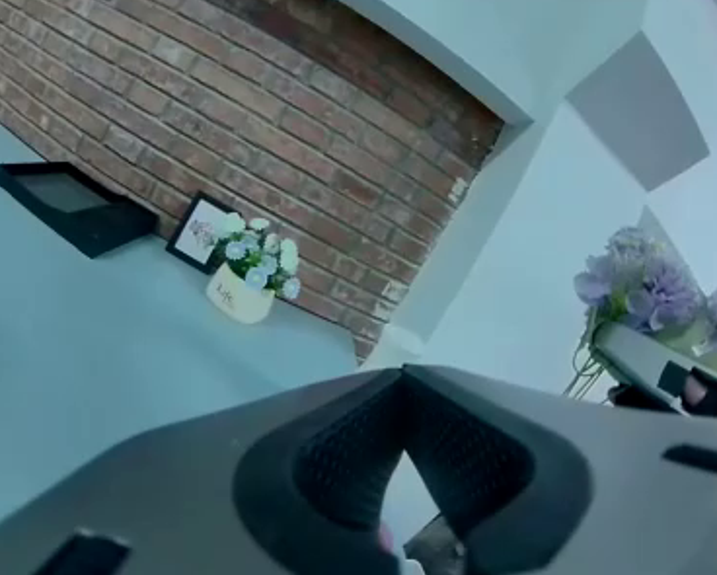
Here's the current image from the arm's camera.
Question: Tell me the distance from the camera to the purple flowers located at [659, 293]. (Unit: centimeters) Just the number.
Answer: 13.0

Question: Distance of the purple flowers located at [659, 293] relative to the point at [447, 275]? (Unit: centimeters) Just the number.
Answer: 51.2

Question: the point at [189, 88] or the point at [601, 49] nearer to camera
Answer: point at [601, 49]

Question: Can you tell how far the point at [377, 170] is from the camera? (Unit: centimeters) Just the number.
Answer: 65.4

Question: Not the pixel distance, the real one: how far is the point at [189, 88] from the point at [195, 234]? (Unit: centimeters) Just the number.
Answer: 33.4

